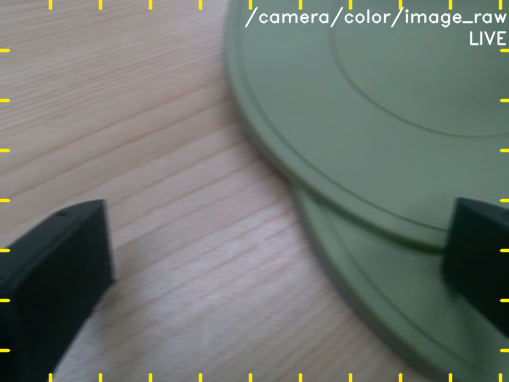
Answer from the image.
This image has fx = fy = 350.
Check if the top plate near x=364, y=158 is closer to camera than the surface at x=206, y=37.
Yes.
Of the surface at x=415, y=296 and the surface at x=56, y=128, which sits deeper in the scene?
It would be the surface at x=56, y=128.
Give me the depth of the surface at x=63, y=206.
It's about 11.2 centimetres away.
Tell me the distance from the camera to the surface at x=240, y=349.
Roughly 9.8 centimetres.
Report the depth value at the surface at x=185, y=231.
Estimated at 11.2 centimetres.
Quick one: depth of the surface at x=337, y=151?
About 10.2 centimetres.
